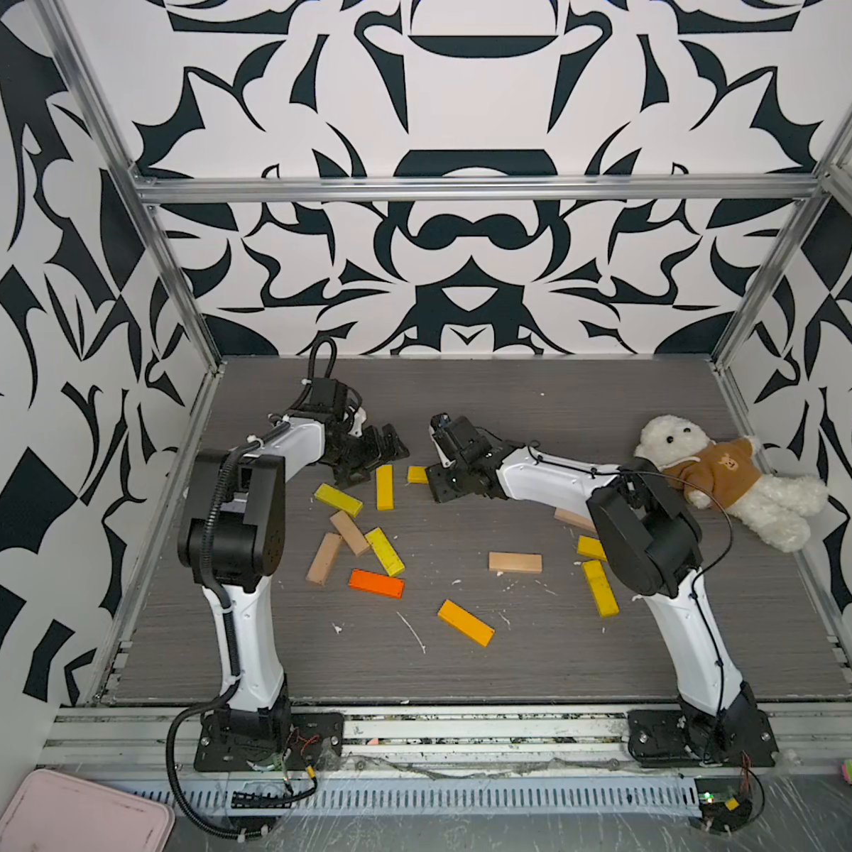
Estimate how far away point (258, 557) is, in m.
0.54
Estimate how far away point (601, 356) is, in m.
1.27
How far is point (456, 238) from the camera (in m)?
1.05
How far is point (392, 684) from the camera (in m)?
0.81
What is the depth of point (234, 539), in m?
0.54
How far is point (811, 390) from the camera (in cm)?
97.4
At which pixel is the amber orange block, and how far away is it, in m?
(468, 625), 0.853 m
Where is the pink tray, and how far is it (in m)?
(65, 809), 0.698 m
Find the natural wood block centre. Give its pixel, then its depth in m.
(498, 560), 0.918 m
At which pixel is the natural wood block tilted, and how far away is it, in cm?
(346, 527), 95.8 cm
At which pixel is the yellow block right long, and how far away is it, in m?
(605, 603), 0.872 m
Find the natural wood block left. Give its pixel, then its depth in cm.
(319, 569), 90.6 cm
